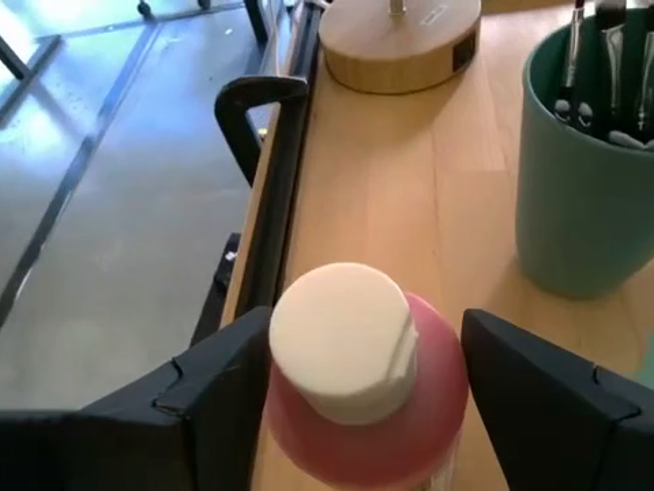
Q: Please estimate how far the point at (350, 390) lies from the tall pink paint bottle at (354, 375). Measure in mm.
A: 3 mm
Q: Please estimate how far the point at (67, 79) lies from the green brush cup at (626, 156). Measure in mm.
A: 2743 mm
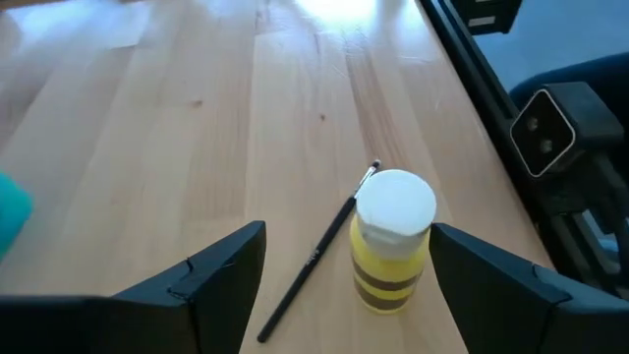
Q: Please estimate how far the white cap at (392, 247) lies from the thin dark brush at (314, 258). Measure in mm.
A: 99 mm
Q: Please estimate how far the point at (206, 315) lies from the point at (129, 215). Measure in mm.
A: 209 mm
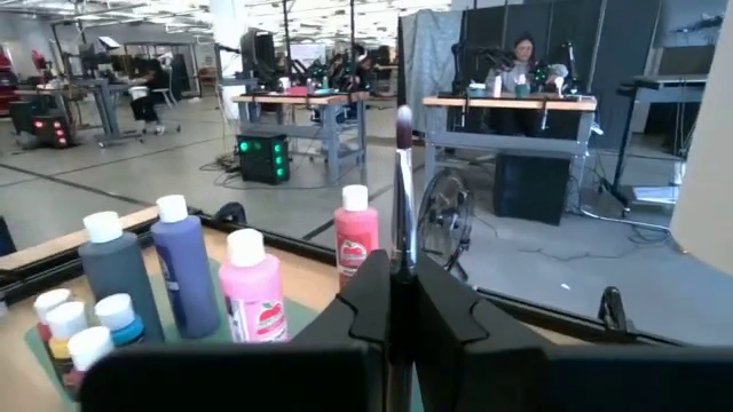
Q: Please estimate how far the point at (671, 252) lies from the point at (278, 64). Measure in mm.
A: 3875 mm
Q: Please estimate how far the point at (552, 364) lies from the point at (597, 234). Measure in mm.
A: 2932 mm
